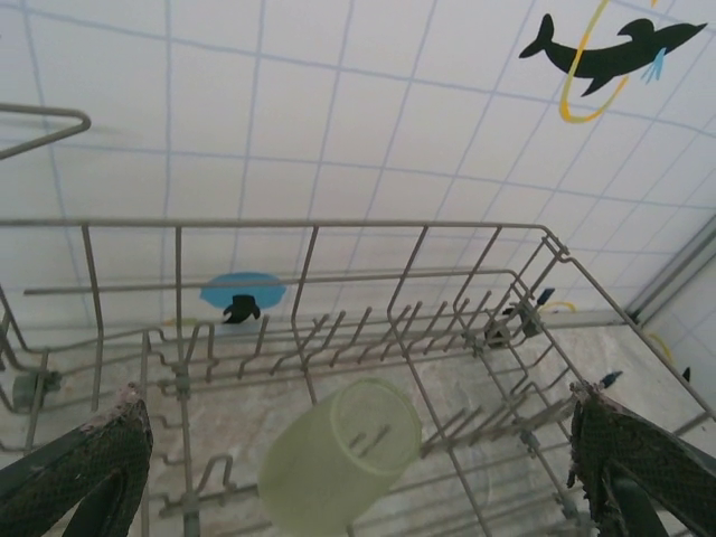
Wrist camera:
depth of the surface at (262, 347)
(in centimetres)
approx. 46.5cm
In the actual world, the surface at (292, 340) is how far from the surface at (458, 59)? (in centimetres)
approx. 31.7cm
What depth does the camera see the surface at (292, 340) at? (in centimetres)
approx. 47.9cm
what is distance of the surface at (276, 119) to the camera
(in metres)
approx. 0.354m
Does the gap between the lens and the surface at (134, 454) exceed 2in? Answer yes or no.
yes
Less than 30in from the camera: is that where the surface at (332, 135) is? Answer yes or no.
yes
